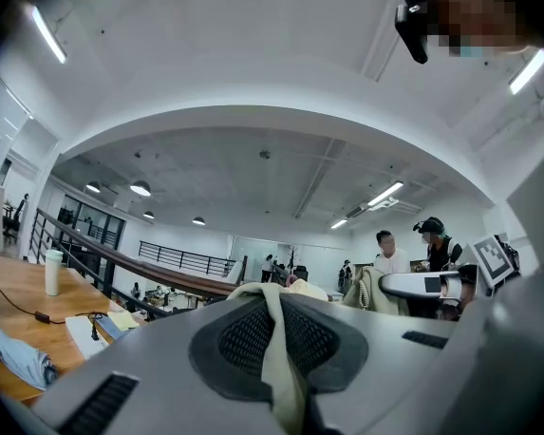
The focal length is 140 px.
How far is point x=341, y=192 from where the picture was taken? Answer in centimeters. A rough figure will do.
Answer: About 403 cm.
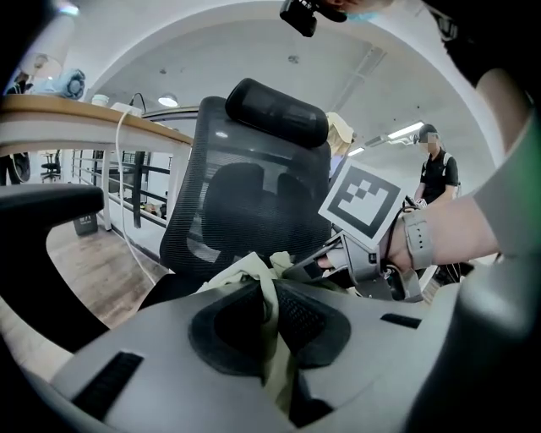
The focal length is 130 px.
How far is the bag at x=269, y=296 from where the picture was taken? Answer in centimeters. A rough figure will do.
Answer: About 10 cm.
